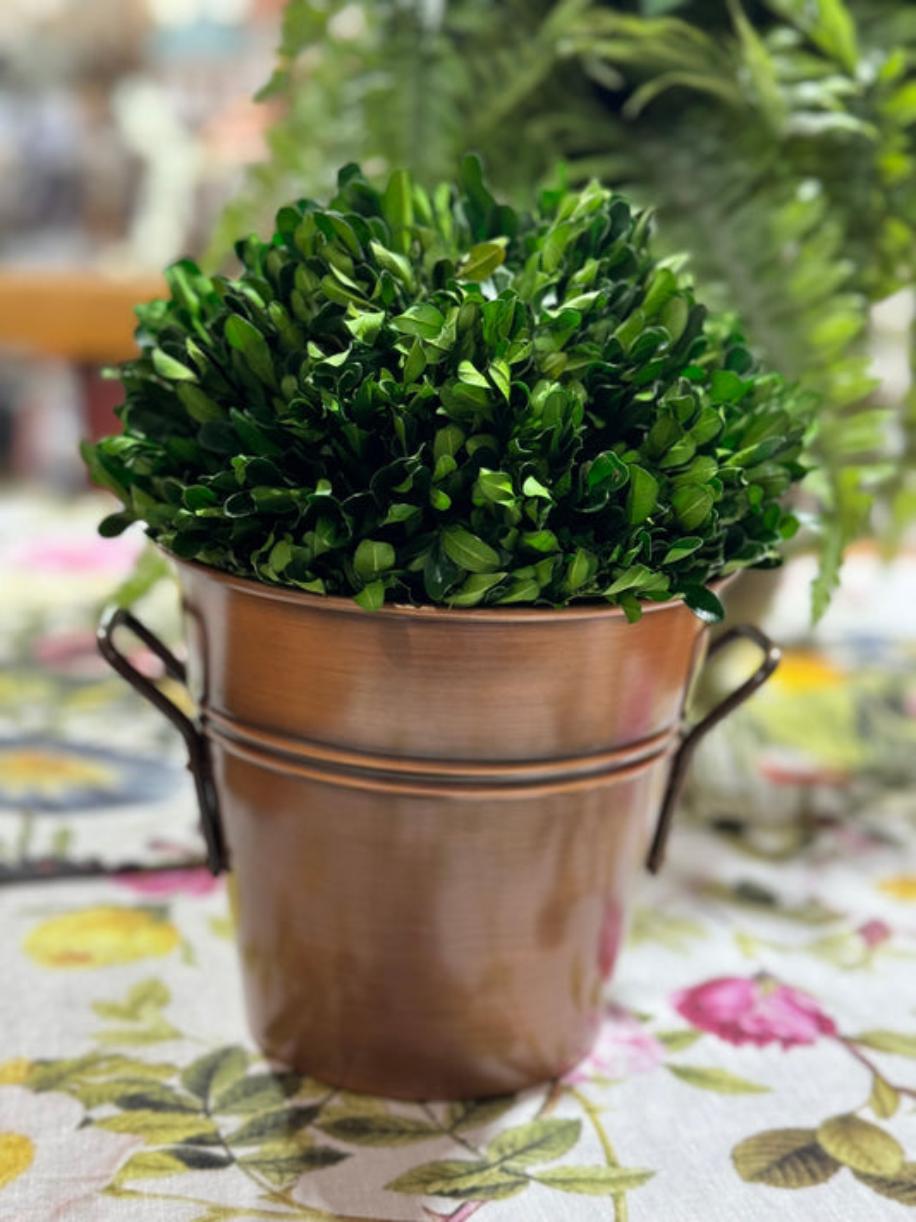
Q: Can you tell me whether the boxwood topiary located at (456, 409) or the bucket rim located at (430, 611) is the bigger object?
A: the boxwood topiary
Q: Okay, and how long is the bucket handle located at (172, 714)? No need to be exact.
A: roughly 8 centimetres
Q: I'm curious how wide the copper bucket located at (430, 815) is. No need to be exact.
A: roughly 15 centimetres
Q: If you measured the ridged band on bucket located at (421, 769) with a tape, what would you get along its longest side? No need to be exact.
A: roughly 12 centimetres
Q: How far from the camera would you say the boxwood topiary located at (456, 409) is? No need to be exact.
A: roughly 44 centimetres
